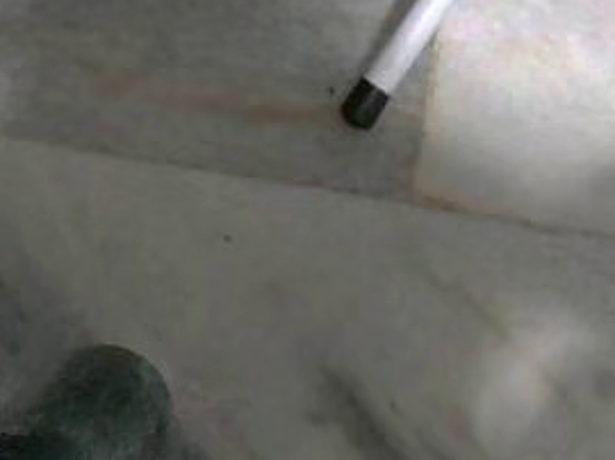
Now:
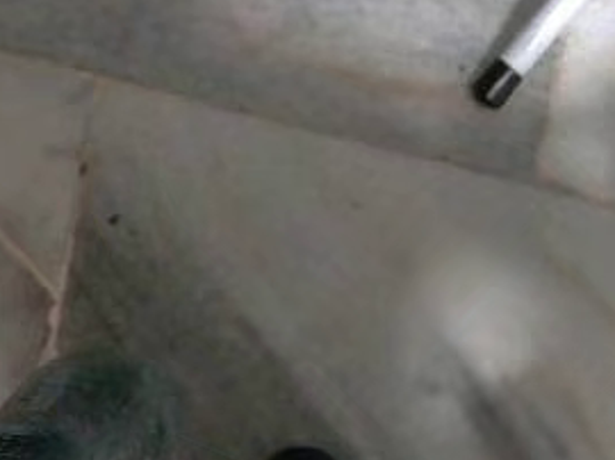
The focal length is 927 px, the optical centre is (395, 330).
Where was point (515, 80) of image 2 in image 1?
[383, 98]
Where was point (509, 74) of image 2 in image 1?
[374, 92]
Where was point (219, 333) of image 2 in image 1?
hidden
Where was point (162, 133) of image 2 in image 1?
[24, 180]
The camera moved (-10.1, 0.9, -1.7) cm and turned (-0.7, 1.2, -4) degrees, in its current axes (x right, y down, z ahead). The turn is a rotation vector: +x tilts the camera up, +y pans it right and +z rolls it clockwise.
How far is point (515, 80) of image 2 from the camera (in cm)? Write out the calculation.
In image 1: (383, 98)
Lens distortion: small
Without the rotation = (383, 98) rotated by (0.7, -1.2, 4) degrees = (380, 85)
Parallax in x = 380 − 515 = -135 px
Pixels from centre = 380 − 395 = -15 px
Depth = (focal length × move right − pixels from centre × move ahead) / parallax = (927 × (-10.1) − (-15) × (-1.7)) / (-135) = (-9362.7 − 25.5) / (-135) = -9388.2 / (-135) = 69.5 cm
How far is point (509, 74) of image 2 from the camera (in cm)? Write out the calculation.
In image 1: (374, 92)
Lens distortion: small
Without the rotation = (374, 92) rotated by (0.7, -1.2, 4) degrees = (372, 78)
Parallax in x = 372 − 509 = -137 px
Pixels from centre = 372 − 395 = -23 px
Depth = (focal length × move right − pixels from centre × move ahead) / parallax = (927 × (-10.1) − (-23) × (-1.7)) / (-137) = (-9362.7 − 39.1) / (-137) = -9401.8 / (-137) = 68.6 cm
